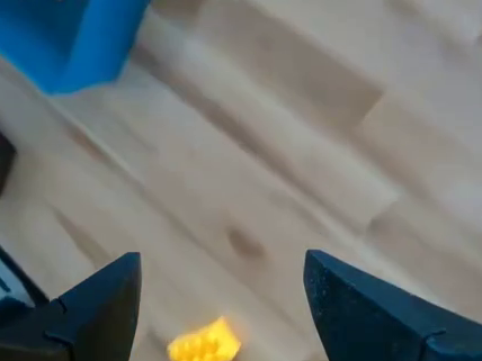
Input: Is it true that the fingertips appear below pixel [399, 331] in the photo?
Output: no
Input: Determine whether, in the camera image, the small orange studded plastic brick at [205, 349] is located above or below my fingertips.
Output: below
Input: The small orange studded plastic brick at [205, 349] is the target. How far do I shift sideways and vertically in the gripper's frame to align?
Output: right 0.2 cm, down 18.8 cm
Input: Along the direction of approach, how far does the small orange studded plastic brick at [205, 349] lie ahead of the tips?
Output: 17.0 cm
